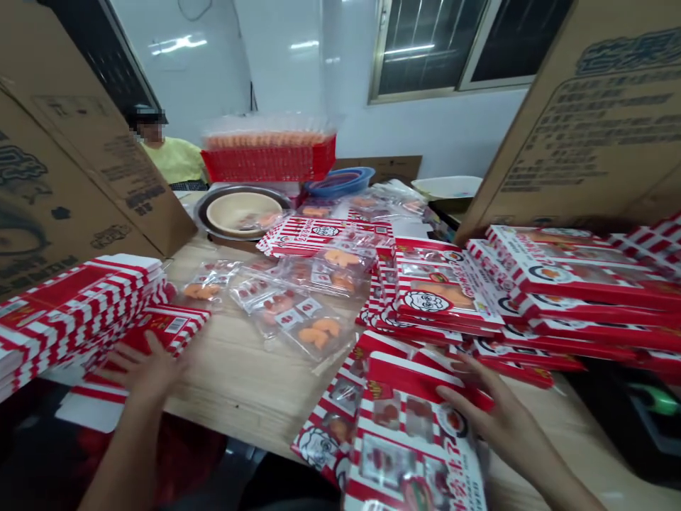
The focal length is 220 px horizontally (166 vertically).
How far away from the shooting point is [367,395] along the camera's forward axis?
29.3 cm

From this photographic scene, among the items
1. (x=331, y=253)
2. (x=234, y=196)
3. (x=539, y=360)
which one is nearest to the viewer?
(x=539, y=360)

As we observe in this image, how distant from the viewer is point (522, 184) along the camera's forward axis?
0.425 m

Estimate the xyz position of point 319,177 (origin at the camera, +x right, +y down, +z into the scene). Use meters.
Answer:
(-0.077, -0.364, 0.778)

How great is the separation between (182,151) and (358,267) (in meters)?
1.725

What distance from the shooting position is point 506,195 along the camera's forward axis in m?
0.446

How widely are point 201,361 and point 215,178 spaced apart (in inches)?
32.56

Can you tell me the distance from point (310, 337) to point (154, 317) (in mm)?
328

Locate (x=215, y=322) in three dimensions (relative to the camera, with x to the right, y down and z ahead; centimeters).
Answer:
(-27.7, 20.0, 45.3)

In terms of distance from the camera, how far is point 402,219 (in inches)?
31.92

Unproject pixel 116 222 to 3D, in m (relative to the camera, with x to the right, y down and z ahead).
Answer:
(-0.590, -0.118, 0.479)

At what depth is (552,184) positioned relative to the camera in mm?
421

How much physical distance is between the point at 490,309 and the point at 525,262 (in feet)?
0.316

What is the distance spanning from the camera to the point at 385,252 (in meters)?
0.546

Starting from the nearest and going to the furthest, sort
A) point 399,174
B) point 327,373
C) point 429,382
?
point 429,382
point 327,373
point 399,174

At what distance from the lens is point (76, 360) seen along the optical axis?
0.975 ft

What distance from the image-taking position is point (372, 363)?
324 mm

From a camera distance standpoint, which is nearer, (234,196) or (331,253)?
(331,253)

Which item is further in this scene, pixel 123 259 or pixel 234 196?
pixel 234 196

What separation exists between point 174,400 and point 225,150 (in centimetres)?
89.8

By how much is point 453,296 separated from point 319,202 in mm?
658

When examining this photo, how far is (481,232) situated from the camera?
1.666ft

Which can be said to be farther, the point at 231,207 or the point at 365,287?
the point at 231,207
